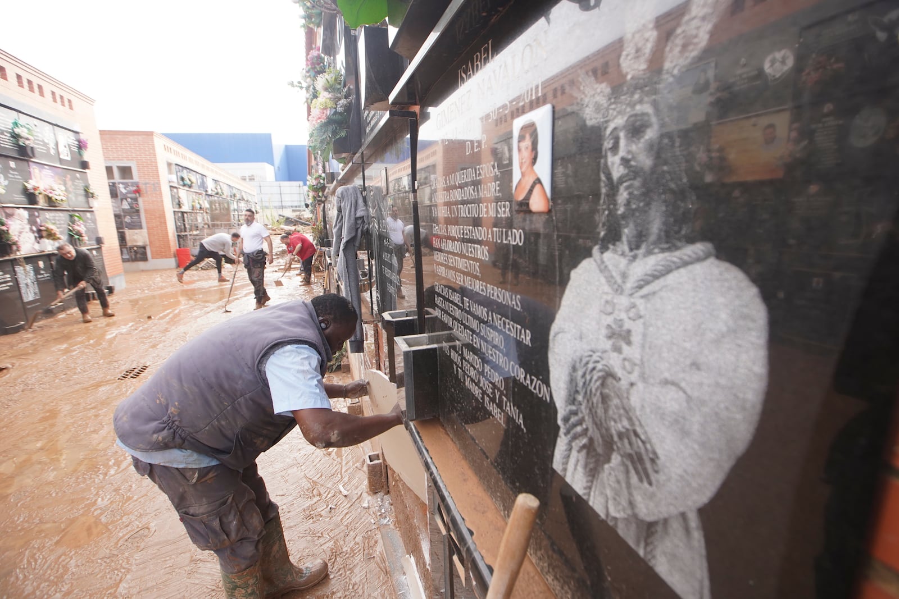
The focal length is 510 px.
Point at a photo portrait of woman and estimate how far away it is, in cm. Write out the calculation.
Pixel: (529, 174)
Edges: (526, 120), (531, 211)
Size in the image = sqrt((531 - 526)**2 + (211 - 120)**2) = 91 px
Physical size ~ 12.5 cm
Depth = focal length * physical size / size in the image = 510 * 12.5 / 91 = 70.1 cm
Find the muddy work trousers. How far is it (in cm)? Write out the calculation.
Pixel: (218, 507)
Edges: (133, 457), (259, 540)
Size in the image = sqrt((259 - 133)**2 + (540 - 457)**2) = 151 px
Physical size ~ 39.0 cm
Depth = focal length * physical size / size in the image = 510 * 39.0 / 151 = 131.7 cm
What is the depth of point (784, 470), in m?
0.45
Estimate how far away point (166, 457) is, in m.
1.26
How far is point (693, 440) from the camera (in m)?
0.51
